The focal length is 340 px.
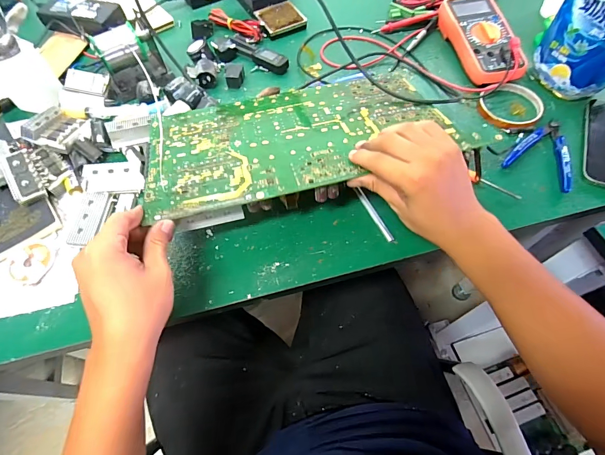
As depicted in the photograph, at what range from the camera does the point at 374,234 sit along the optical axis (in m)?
0.393

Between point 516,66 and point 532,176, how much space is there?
170mm

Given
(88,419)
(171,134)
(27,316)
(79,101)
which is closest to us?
(88,419)

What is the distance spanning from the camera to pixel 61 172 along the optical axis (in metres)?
0.423

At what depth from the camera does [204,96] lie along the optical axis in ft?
1.570

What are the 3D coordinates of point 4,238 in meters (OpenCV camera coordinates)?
(-0.336, 0.012, 0.389)

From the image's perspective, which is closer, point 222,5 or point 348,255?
point 348,255

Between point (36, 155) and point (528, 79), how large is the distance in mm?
691

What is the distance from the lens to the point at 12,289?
36.5 centimetres

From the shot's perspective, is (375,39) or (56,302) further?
(375,39)

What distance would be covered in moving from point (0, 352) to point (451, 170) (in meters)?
0.464

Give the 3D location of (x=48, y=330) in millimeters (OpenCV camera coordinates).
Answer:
(-258, 104, 350)

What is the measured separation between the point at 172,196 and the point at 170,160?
0.206 ft

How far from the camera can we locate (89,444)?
0.840ft

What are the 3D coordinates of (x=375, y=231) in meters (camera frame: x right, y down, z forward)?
(0.083, 0.004, 0.395)

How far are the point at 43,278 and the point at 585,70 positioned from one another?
0.700 meters

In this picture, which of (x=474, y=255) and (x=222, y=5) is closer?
(x=474, y=255)

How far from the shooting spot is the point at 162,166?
0.380 m

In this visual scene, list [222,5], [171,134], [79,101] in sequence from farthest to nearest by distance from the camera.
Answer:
[222,5] → [79,101] → [171,134]

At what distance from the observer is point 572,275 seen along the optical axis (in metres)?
0.482

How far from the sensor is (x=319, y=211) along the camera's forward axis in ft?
1.339

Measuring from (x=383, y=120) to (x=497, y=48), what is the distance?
24.9 cm

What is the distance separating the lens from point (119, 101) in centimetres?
51.5
